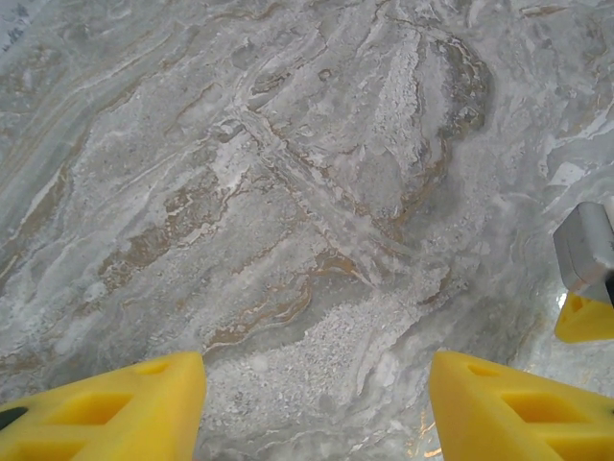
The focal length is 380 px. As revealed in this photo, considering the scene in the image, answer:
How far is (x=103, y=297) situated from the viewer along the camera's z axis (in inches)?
11.08

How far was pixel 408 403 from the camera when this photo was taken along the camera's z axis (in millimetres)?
270

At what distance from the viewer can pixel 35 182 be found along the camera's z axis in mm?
306

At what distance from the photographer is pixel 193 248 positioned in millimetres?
296

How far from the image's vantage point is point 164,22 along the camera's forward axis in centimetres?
35.9

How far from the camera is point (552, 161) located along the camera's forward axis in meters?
0.334

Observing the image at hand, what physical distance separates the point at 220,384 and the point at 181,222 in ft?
0.418

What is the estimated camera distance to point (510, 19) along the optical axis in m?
0.380

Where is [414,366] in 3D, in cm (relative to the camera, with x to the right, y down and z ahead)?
(7.6, 10.0, 27.8)

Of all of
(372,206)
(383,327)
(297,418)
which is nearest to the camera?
(297,418)

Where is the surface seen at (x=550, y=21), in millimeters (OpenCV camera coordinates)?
(245, -215, 382)

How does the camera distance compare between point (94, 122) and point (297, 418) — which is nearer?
point (297, 418)

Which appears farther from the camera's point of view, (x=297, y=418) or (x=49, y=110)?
(x=49, y=110)

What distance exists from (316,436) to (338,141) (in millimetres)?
233

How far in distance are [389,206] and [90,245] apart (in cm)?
24.1

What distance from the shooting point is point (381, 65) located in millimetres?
356

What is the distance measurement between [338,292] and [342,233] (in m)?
0.047
